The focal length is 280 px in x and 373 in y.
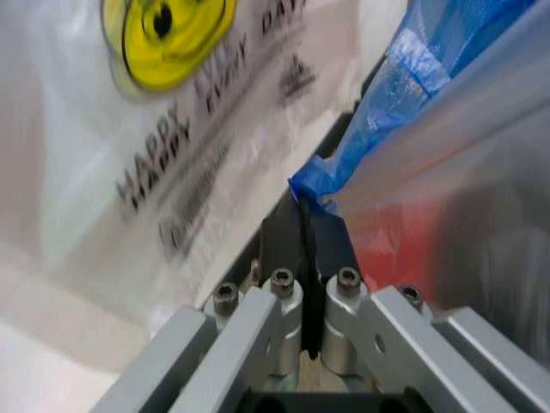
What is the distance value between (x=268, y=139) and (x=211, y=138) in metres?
0.089

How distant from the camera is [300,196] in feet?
0.436

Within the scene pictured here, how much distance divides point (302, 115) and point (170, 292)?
0.219m

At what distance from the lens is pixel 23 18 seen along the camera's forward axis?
145 mm

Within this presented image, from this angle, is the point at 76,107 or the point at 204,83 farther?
the point at 204,83

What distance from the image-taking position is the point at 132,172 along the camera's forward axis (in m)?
0.216

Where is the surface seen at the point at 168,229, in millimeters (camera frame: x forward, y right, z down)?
(266, -100, 15)

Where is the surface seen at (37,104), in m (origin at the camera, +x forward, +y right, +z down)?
(0.158, -0.135, -0.045)

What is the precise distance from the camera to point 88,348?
221 millimetres

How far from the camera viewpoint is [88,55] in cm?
17.3

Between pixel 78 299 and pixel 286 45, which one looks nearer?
pixel 78 299

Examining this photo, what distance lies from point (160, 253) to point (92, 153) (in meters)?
0.097

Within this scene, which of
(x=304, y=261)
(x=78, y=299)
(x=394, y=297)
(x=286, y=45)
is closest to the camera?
(x=394, y=297)

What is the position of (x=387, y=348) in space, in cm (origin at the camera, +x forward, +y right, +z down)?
(7.2, 3.0, 2.7)

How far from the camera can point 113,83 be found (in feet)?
0.614

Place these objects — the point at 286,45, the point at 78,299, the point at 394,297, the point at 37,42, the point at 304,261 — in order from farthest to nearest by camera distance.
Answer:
the point at 286,45
the point at 78,299
the point at 37,42
the point at 304,261
the point at 394,297

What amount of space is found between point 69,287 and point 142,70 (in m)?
0.127

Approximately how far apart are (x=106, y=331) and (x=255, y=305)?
0.696 feet

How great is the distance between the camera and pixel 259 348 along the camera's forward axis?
7.1cm

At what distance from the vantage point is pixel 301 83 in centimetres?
32.4

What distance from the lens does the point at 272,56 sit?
28.6cm

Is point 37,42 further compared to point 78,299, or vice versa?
point 78,299

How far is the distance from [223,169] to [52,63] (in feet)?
0.528
